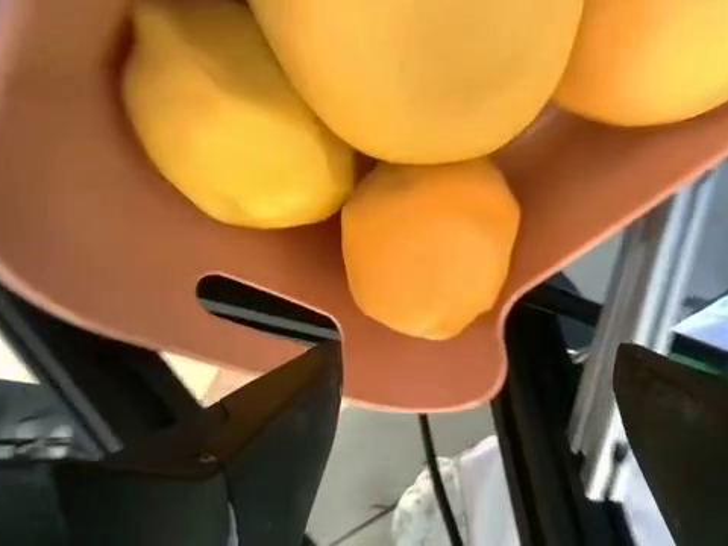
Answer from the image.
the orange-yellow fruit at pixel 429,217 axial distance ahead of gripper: 2.8 cm.
